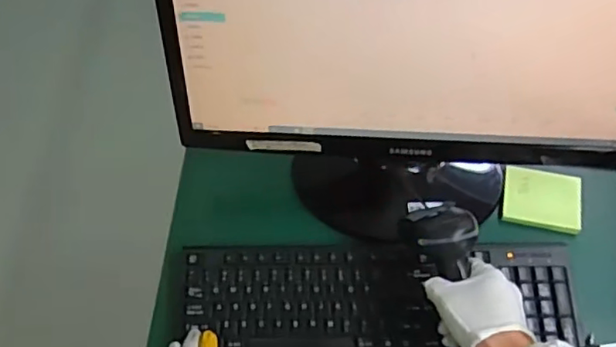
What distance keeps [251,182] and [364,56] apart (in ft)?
0.739

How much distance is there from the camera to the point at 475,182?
2.270 ft

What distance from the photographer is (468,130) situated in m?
0.591

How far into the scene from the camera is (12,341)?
1.371 metres

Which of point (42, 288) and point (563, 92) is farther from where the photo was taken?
point (42, 288)

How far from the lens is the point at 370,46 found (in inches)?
22.11

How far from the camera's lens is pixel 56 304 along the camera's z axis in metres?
1.458

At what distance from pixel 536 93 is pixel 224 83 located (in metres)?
0.296

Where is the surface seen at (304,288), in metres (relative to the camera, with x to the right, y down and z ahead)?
(-0.004, 0.122, 0.632)

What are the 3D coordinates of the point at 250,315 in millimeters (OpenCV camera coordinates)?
(-61, 149, 620)

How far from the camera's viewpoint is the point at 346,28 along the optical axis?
55.2cm

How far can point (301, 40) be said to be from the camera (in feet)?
1.812

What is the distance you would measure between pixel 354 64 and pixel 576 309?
1.111 ft

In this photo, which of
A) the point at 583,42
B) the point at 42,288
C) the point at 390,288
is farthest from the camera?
the point at 42,288

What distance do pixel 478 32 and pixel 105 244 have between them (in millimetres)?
1269

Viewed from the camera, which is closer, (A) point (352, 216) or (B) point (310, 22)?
(B) point (310, 22)

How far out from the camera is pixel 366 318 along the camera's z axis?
0.618m

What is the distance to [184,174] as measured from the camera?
2.340ft

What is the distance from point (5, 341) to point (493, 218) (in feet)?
3.911

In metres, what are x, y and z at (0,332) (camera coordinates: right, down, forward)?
(-0.719, 0.372, 1.364)

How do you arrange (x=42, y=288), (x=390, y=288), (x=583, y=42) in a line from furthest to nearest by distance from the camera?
(x=42, y=288), (x=390, y=288), (x=583, y=42)

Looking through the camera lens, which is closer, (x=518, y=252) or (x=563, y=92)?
(x=563, y=92)

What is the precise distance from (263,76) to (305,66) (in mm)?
42
